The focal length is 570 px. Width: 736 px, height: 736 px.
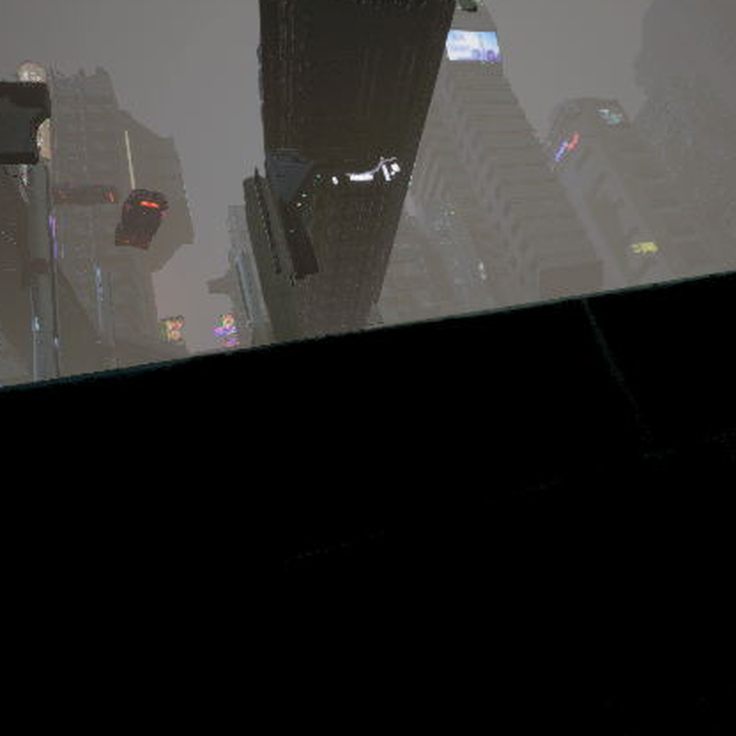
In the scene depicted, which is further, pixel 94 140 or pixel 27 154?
pixel 94 140

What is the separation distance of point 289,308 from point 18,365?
4976 centimetres

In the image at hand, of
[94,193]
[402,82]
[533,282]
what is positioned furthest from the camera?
[533,282]

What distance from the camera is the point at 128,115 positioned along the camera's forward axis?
254 ft

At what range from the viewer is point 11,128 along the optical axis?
19656 millimetres

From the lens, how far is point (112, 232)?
6433cm

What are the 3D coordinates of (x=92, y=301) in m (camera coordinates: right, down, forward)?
(-26.63, -6.88, 60.42)

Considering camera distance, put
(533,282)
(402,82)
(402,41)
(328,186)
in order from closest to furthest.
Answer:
(402,41)
(402,82)
(328,186)
(533,282)

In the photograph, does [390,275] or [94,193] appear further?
[390,275]

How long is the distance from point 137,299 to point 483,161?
1821 inches

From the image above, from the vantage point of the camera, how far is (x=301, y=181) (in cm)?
1922

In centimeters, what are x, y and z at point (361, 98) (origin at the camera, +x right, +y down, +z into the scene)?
(-4, -905, 1881)

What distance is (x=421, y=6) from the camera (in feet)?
48.5

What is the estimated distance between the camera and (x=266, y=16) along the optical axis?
54.4ft

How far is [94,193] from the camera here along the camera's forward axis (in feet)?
148

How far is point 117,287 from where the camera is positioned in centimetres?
6302

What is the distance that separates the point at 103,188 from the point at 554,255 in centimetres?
4790

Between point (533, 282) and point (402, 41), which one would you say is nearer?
point (402, 41)

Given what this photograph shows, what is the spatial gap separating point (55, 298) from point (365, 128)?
74.1 ft

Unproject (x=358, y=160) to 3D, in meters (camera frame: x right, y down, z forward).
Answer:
(-0.17, -7.41, 20.02)

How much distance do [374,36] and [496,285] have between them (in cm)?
5662

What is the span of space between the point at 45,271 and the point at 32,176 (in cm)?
675

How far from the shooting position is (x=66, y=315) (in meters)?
45.9
